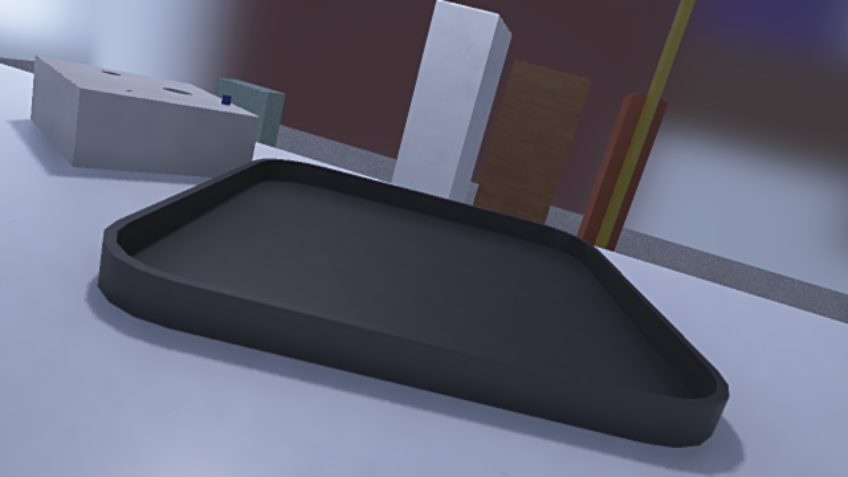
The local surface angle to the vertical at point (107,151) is 0 degrees.
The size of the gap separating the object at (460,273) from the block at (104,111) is 6 millimetres.
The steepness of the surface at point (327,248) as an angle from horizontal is 0 degrees.
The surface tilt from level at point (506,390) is 90 degrees.
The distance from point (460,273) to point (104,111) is 247 millimetres.
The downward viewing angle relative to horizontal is 15 degrees.
